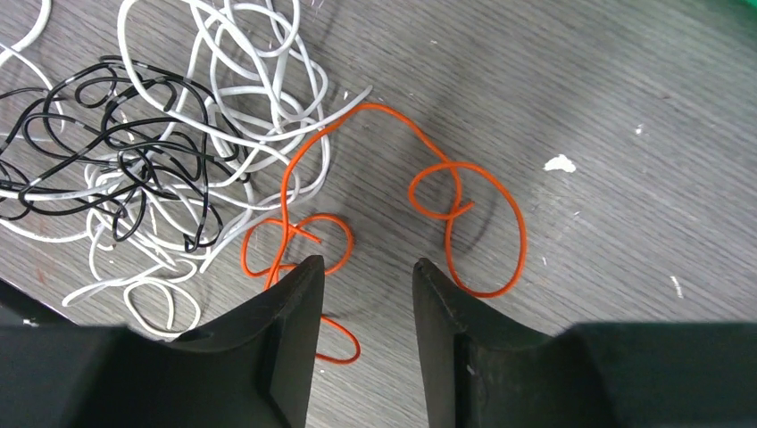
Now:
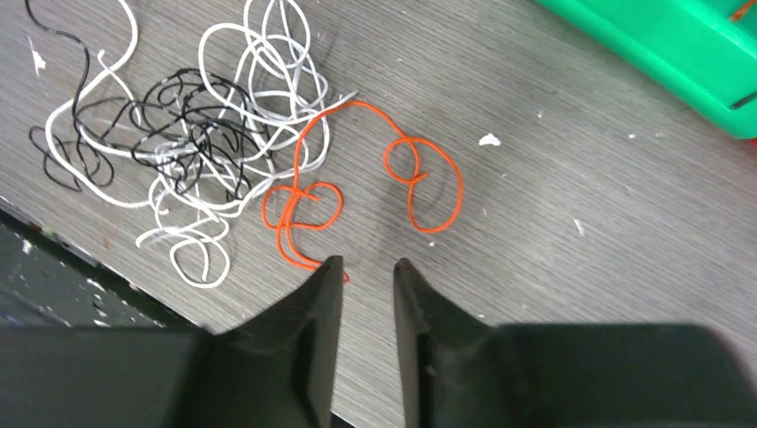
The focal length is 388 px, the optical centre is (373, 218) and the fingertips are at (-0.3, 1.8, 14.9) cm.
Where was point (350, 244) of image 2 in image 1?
[360, 295]
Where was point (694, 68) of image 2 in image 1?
out of view
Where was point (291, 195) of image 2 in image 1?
[280, 232]
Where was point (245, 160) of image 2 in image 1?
[212, 186]
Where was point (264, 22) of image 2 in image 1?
out of view
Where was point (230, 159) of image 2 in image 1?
[190, 183]
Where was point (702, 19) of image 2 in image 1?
out of view
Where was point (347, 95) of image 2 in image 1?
[356, 96]
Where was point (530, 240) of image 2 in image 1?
[605, 299]
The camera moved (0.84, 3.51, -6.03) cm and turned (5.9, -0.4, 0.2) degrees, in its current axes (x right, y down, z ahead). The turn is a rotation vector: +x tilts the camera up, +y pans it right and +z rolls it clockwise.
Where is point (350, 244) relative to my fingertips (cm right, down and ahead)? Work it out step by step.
Match in image 1: (360, 295)
Lens distortion: small
Corrected for the turn = (360, 295) rotated by (-5.9, 0.4, -0.2) degrees = (363, 338)
Disparity in y = 338 - 244 = 94 px
Pixels from centre = 338 - 218 = 120 px
Depth = (focal length * move down - pixels from centre * move ahead) / disparity = (388 * 3.51 - 120 * (-6.03)) / 94 = (1361.88 - (-723.6)) / 94 = 2085.48 / 94 = 22.2 cm
Right of the camera = (x - centre x) * depth / focal length = (350 - 373) * 22.2 / 388 = -1.3 cm
Down from the camera = (y - centre y) * depth / focal length = (244 - 218) * 22.2 / 388 = 1.5 cm
From the fingertips = (right, down, depth) - fingertips = (-1.3, 1.5, 22.2) - (-0.3, 1.8, 14.9) = (-1.0, -0.3, 7.3) cm
Between the fingers? no
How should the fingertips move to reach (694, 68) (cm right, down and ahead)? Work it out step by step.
Match in image 1: out of view, so can't triangulate
Estimated depth ~ 14.8 cm
Right of the camera ~ 12.4 cm
Down from the camera ~ -5.8 cm
From the fingertips = (right, down, depth) - fingertips = (12.4, -5.8, 14.8) - (-0.3, 1.8, 14.9) = (12.7, -7.6, -0.1) cm
Between the fingers? no
